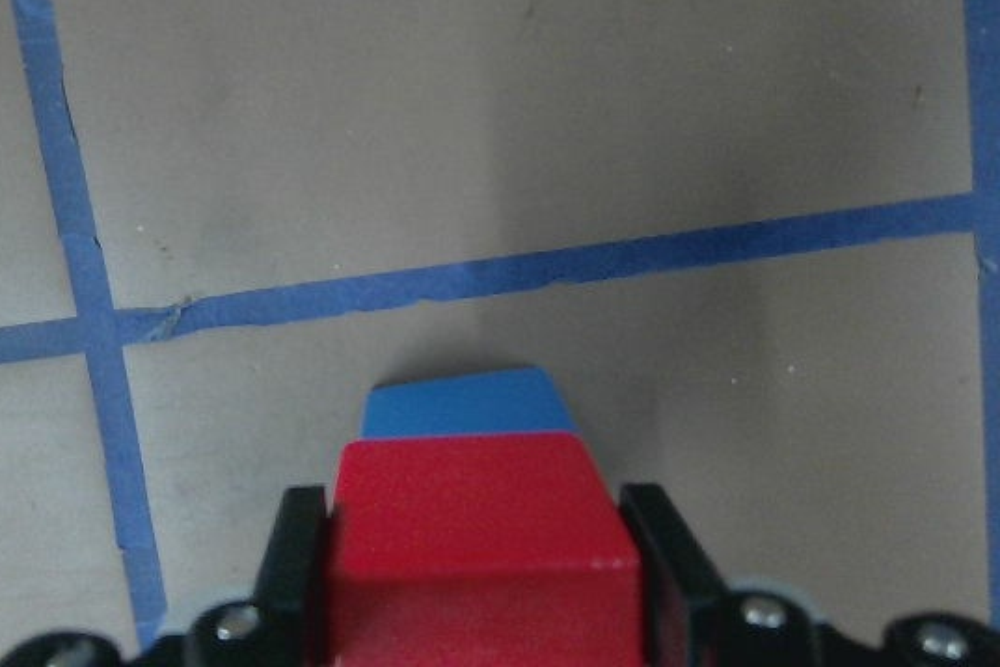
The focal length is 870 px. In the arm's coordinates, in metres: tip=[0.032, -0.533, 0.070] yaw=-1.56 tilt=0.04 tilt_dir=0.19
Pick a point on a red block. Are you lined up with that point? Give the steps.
Red block: pixel (485, 550)
Where the gripper would land: (471, 531)
Gap right in the picture: about 0.001 m
Gap up in the picture: about 0.007 m (measured in the arm's xy plane; from this camera angle, the point appears below the landing spot)
Picture right, in the arm's axes = (cos(yaw), sin(yaw)) = (cos(-1.56), sin(-1.56)) = (0.011, -1.000)
Picture up, in the arm's axes = (-sin(yaw), cos(yaw)) = (1.000, 0.011)
Move = gap right * picture right + gap up * picture up = 0.001 * (0.011, -1.000) + 0.007 * (1.000, 0.011) = (0.007, -0.001) m
Target = tip + move = (0.032, -0.533) + (0.007, -0.001) = (0.039, -0.534) m
Length of the move = sqrt(0.007^2 + (-0.001)^2) = 0.007 m
Lined up (within 0.02 m)? 0.007 < 0.02, so yes
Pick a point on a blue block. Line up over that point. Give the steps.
Blue block: pixel (509, 401)
Where the gripper would land: (471, 531)
Gap right in the picture: about 0.013 m
Gap up in the picture: about 0.009 m
Picture right, in the arm's axes = (cos(yaw), sin(yaw)) = (cos(-1.56), sin(-1.56)) = (0.011, -1.000)
Picture up, in the arm's axes = (-sin(yaw), cos(yaw)) = (1.000, 0.011)
Move = gap right * picture right + gap up * picture up = 0.013 * (0.011, -1.000) + 0.009 * (1.000, 0.011) = (0.009, -0.013) m
Target = tip + move = (0.032, -0.533) + (0.009, -0.013) = (0.041, -0.546) m
Length of the move = sqrt(0.009^2 + (-0.013)^2) = 0.016 m
Lined up before the move (within 0.02 m)? 0.016 < 0.02, so yes
